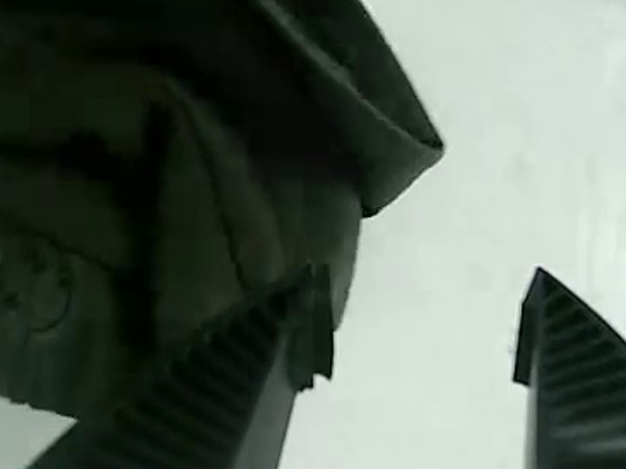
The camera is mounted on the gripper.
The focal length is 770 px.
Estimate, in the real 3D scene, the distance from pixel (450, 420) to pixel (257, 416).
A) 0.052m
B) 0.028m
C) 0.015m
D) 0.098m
D) 0.098m
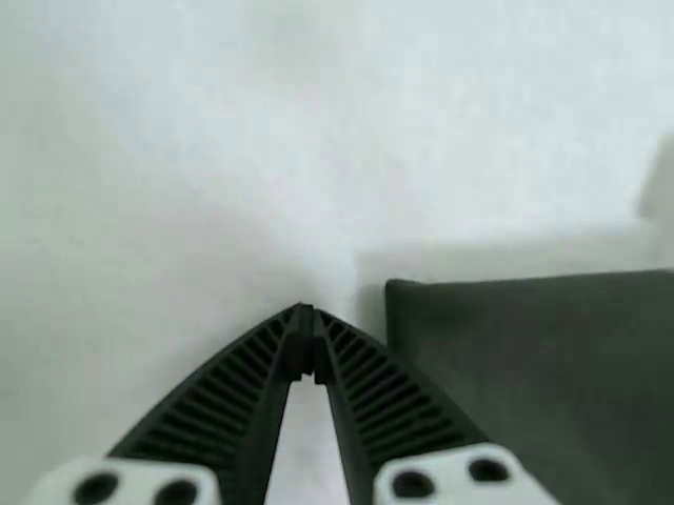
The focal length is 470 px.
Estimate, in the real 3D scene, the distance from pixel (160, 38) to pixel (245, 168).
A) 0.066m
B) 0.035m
B) 0.035m
